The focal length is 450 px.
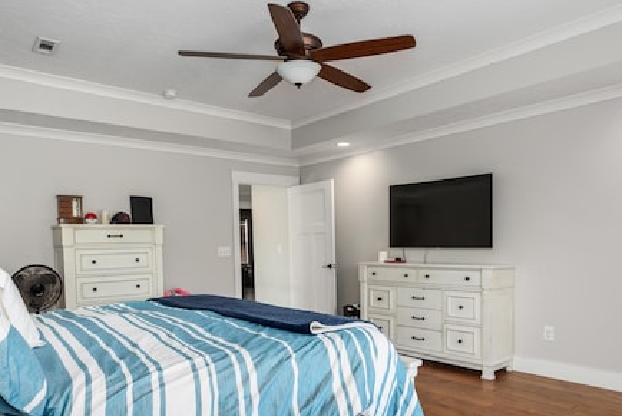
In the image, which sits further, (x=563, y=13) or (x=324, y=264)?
(x=324, y=264)

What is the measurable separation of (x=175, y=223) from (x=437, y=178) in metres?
2.65

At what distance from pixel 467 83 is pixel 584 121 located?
92cm

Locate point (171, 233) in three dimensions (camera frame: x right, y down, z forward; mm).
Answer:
(-1417, 260, 4618)

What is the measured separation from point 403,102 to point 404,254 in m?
1.54

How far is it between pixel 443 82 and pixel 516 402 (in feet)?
7.80

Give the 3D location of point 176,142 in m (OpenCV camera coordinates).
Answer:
(-1.33, -0.64, 4.57)

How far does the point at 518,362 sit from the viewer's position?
12.2 feet

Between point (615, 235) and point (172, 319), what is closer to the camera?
point (172, 319)

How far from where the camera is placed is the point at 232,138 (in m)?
4.57

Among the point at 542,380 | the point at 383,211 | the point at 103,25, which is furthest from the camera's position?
the point at 383,211

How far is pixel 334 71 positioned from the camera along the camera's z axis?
2672mm

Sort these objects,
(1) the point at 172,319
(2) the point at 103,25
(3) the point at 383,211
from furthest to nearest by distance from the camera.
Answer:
(3) the point at 383,211, (2) the point at 103,25, (1) the point at 172,319

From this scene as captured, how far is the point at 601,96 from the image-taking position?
328 centimetres

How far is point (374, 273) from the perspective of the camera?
4361mm

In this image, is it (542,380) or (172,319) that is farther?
(542,380)

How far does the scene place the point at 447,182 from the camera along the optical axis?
415 cm

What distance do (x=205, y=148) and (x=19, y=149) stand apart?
1672 millimetres

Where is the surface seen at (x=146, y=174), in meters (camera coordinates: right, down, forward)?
(-1.62, -0.33, 4.53)

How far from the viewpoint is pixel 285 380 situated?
1.60 m

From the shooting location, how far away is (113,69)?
342cm

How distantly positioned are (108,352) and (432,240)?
10.5 ft

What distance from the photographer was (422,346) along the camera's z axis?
12.9ft
